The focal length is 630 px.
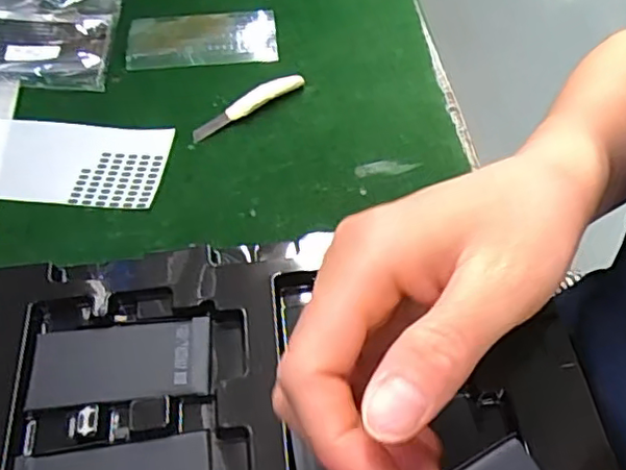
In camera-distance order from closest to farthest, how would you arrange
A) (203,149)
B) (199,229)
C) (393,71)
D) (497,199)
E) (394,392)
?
(394,392) < (497,199) < (199,229) < (203,149) < (393,71)

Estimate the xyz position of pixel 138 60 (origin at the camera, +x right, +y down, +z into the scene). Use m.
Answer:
(-0.130, -0.130, 0.479)

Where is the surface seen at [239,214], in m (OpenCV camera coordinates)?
(-0.044, -0.012, 0.380)

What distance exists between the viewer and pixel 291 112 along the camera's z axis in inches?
17.03

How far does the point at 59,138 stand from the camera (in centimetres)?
41.9

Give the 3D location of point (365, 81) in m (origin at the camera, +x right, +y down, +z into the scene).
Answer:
(0.038, -0.110, 0.449)

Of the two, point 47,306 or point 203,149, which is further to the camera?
point 203,149

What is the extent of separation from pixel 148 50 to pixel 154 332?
270mm

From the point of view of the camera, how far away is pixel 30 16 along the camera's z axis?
47.9 cm

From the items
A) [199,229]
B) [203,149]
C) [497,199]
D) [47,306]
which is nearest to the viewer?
[497,199]

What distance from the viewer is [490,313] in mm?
173

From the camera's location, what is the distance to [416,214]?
0.614 ft

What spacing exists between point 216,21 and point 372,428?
0.403m

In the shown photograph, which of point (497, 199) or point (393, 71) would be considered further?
point (393, 71)

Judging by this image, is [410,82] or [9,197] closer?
[9,197]

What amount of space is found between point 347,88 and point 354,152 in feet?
0.212

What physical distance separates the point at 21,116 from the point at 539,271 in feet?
1.214

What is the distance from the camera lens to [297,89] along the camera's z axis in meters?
0.440

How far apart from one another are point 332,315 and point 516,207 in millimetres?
67

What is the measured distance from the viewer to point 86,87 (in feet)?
1.464

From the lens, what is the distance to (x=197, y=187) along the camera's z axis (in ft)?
1.279

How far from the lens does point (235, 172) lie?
0.400 meters

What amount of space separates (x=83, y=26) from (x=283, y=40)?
14.4 centimetres
